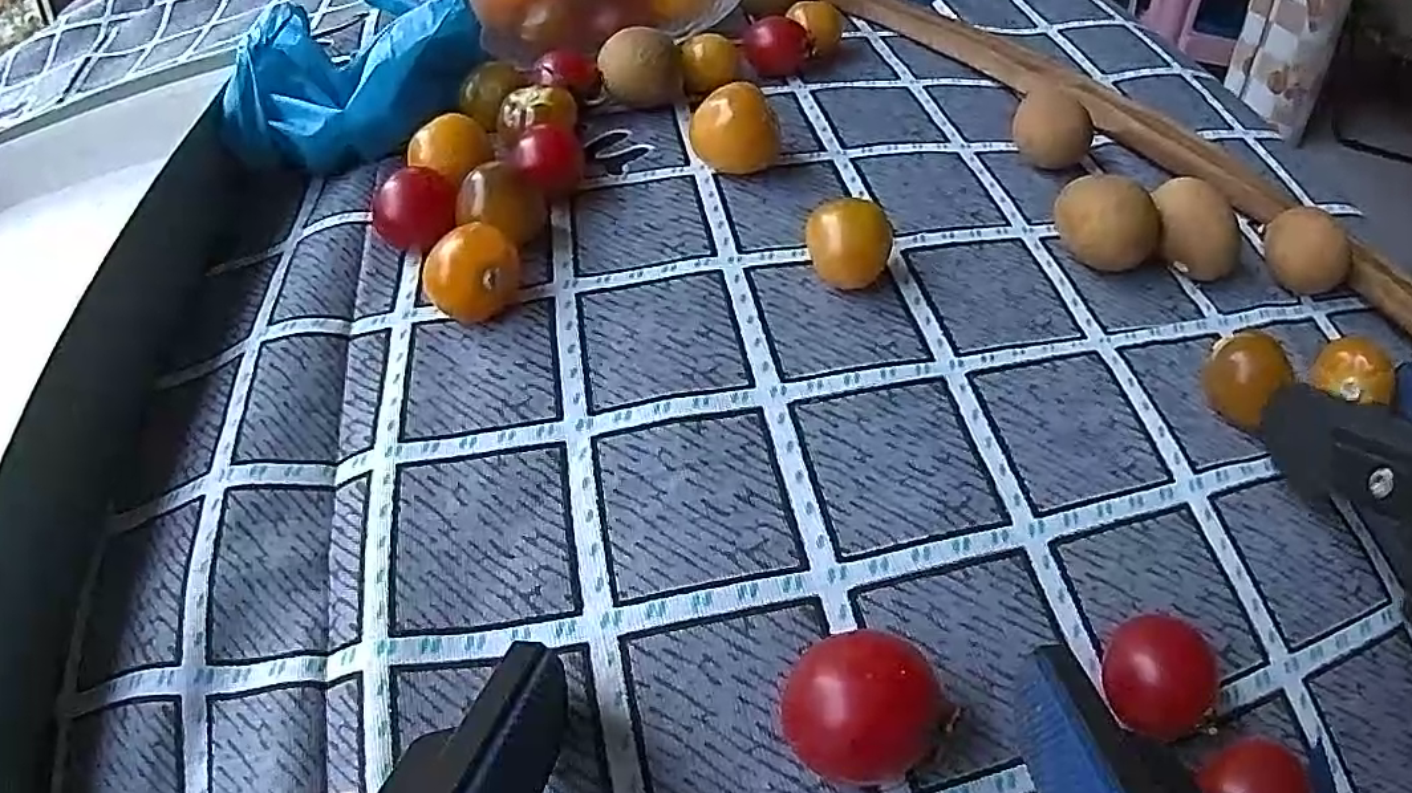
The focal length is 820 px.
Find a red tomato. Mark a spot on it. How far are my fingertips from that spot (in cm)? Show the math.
Where the fingertips would meet: at (785, 656), depth ≈ 13.1 cm
Red tomato: at (860, 707), depth ≈ 10.7 cm
Ahead = object depth - fingertip depth = 10.7 - 13.1 = -2.4 cm
Right of the fingertips ≈ 1.0 cm
Down from the fingertips ≈ 0.1 cm
Straight-line distance = √(ahead² + right² + down²) = √((-2.4)² + 1.0² + 0.1²) = 2.6 cm
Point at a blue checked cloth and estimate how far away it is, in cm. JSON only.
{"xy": [645, 439], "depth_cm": 15.6}
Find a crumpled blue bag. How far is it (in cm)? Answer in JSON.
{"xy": [340, 74], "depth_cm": 21.3}
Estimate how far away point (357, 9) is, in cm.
30.5
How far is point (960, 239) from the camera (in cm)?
20.0
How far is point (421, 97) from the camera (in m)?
0.211
